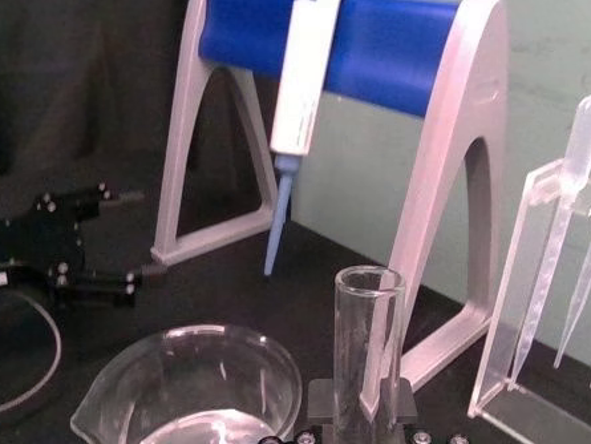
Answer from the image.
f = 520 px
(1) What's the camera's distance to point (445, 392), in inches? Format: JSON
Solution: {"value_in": 15.7}
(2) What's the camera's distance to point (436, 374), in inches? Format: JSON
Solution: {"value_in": 16.3}
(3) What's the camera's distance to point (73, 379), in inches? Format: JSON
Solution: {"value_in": 15.9}
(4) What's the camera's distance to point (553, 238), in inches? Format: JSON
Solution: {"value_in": 11.9}
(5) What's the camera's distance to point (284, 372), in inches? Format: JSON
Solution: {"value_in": 10.2}
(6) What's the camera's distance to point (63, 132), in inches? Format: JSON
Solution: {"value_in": 30.3}
